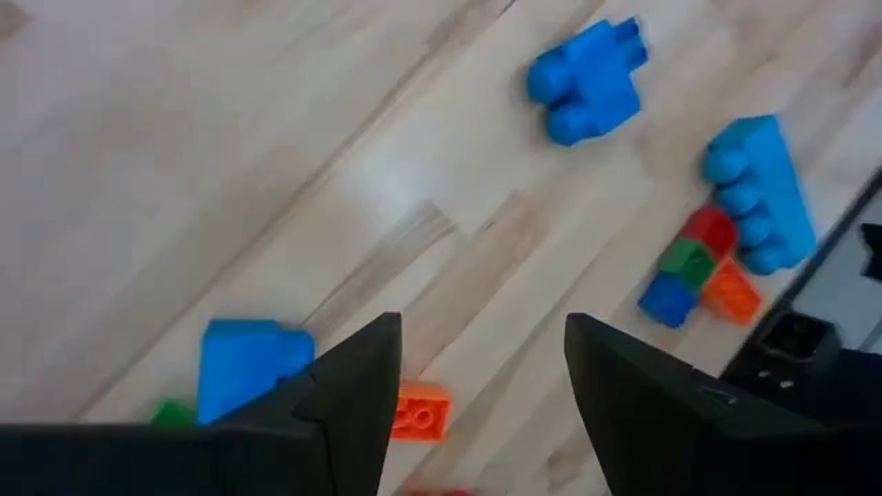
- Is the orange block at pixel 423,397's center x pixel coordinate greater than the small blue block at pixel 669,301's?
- no
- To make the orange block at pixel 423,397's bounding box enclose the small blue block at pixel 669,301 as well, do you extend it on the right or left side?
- right
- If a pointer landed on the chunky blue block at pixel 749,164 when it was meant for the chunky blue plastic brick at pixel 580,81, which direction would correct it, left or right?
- left
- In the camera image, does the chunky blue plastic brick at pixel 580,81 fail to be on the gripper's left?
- yes
